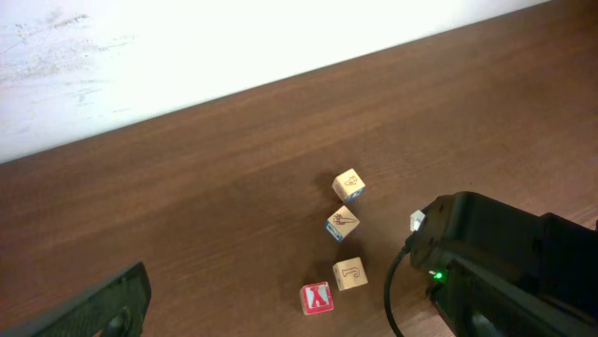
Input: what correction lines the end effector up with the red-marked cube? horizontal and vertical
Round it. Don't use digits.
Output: two centimetres right and twenty-one centimetres down
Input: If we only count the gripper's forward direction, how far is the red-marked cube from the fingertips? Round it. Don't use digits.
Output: seventeen centimetres
